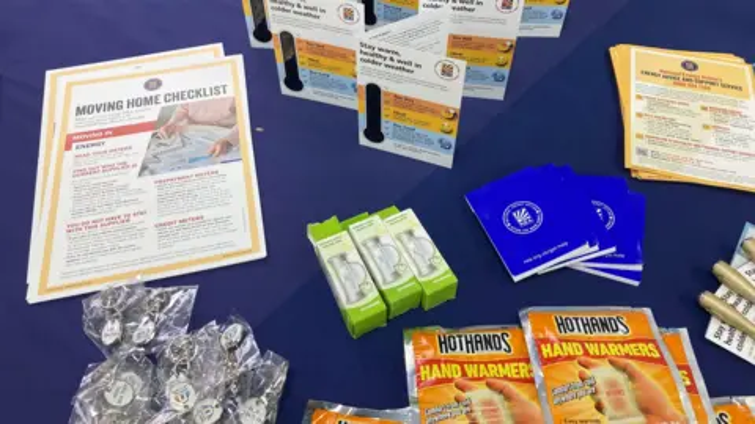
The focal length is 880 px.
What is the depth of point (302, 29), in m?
0.865
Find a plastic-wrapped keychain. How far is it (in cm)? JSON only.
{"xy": [181, 374], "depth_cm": 73.7}
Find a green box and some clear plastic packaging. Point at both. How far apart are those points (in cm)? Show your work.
Green box: at (348, 277), depth ≈ 76.8 cm
Clear plastic packaging: at (137, 318), depth ≈ 77.9 cm
Difference across the image ≈ 19.0 cm
Depth difference = 77.9 − 76.8 = 1.1 cm
Total distance = √(difference across the image² + depth difference²) = √(19.0² + 1.1²) = 19.0 cm
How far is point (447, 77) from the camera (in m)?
0.795
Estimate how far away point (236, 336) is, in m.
0.757
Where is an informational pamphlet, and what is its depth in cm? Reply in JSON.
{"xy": [150, 179], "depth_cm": 87.1}
